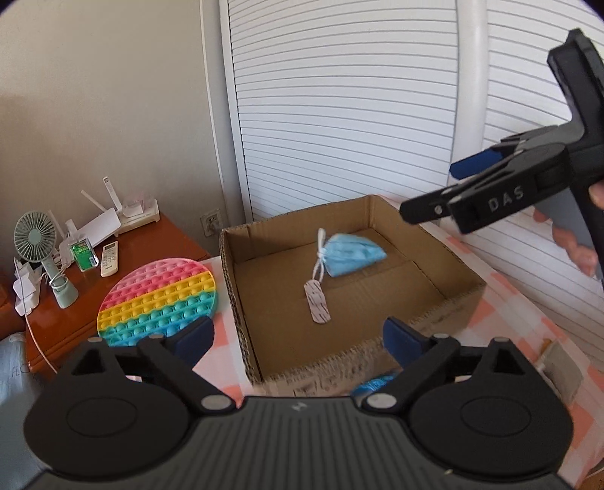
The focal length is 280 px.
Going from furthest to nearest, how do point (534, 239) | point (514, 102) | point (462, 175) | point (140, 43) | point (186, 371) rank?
point (140, 43), point (534, 239), point (514, 102), point (462, 175), point (186, 371)

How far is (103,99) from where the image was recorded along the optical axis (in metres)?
0.568

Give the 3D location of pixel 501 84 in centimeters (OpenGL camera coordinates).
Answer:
(31.0, 25.8, -28.4)

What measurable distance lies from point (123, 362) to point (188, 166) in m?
0.917

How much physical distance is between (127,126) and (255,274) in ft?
2.170

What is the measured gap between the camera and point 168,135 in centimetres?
77.5

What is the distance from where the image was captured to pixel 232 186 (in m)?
1.018

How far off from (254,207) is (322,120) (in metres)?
0.496

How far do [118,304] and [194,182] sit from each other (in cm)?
65.5

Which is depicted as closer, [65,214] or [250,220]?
[65,214]

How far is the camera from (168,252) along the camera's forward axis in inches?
22.75

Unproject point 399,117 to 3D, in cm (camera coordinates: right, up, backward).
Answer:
(20.1, 26.8, -48.2)

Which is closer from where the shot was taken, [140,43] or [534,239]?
[534,239]

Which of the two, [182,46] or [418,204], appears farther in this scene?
[182,46]

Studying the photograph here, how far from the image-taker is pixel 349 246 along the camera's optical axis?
1.223 ft

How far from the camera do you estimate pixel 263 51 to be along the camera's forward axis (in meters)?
0.631

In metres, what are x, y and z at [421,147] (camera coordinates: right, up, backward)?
(0.239, 0.206, -0.482)

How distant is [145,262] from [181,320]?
29.3cm

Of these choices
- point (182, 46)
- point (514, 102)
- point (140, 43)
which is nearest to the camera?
point (514, 102)

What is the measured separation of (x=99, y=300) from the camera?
0.457 metres

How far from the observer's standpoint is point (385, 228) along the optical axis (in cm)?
43.7

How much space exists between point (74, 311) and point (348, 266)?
538mm

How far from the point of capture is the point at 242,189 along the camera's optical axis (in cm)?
102.7
